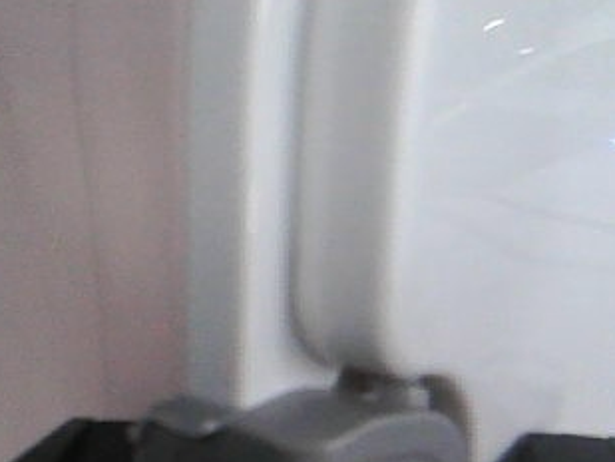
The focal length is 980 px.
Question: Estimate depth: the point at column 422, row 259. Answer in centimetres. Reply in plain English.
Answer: The range from the camera to the point at column 422, row 259 is 10.2 centimetres.

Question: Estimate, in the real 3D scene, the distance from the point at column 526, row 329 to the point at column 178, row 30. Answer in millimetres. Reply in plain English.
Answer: distance from the point at column 526, row 329 to the point at column 178, row 30 is roughly 55 millimetres

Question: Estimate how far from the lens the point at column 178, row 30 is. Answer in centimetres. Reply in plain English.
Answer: The camera sees the point at column 178, row 30 at a depth of 9.7 centimetres.

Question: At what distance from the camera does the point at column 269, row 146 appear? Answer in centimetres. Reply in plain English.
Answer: From the lens, the point at column 269, row 146 is about 9.6 centimetres away.

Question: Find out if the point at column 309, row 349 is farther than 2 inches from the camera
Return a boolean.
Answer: true

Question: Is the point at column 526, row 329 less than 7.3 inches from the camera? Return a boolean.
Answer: true

